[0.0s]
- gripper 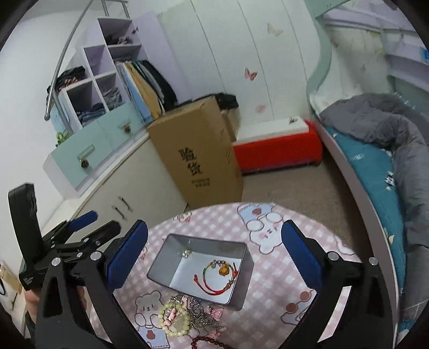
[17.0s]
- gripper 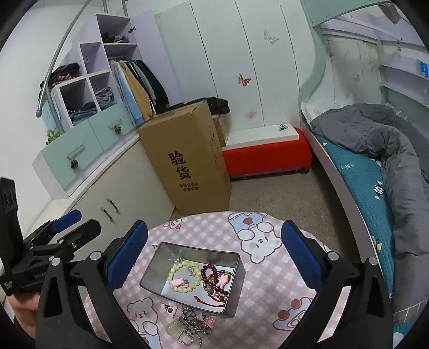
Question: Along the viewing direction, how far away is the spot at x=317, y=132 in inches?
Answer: 42.3

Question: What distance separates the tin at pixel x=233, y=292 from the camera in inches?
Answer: 7.1

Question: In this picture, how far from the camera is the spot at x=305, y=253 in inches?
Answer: 2.9

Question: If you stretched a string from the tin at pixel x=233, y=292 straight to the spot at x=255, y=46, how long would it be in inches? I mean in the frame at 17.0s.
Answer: 63.3

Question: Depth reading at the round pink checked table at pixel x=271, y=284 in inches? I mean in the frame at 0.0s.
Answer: 7.9

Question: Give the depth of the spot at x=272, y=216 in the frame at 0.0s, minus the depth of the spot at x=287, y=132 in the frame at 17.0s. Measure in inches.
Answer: -39.1

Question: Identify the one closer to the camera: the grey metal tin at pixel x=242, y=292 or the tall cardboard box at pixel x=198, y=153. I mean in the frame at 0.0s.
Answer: grey metal tin

